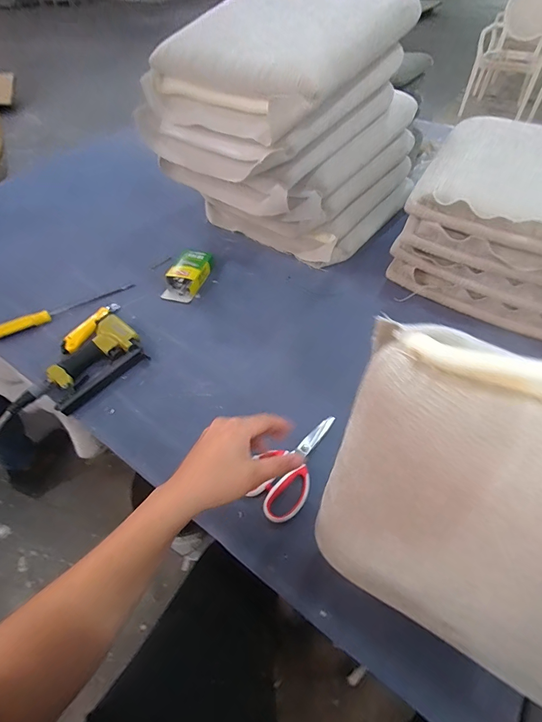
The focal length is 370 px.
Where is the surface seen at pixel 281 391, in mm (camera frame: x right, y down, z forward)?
(19, 58, 700)

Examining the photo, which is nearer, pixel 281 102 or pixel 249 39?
pixel 281 102

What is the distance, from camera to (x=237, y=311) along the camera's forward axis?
0.84m

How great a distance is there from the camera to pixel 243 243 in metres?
1.02

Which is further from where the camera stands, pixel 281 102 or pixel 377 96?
pixel 377 96

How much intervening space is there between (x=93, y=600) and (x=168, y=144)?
908 millimetres

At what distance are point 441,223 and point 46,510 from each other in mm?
1618

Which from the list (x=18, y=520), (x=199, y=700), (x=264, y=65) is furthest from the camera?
(x=18, y=520)

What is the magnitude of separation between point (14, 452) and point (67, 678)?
1374 mm

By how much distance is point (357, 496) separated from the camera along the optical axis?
288 millimetres

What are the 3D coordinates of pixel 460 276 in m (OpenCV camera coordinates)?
(0.379, -0.170, 0.738)

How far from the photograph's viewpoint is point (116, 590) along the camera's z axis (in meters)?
0.36

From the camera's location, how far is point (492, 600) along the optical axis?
0.881 feet

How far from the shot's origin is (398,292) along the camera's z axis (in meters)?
0.85

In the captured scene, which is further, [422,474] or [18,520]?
[18,520]

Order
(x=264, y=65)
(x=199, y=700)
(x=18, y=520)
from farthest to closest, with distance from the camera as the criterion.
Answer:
1. (x=18, y=520)
2. (x=264, y=65)
3. (x=199, y=700)

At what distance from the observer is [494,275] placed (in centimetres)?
70.0

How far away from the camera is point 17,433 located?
1.43m

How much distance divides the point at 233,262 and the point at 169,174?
0.919 ft

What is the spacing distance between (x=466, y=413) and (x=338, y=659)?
117.6 centimetres

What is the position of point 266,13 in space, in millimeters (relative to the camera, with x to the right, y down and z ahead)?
(-9, -687, 729)

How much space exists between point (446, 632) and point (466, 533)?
0.22 m

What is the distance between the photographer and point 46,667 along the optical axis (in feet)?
1.08
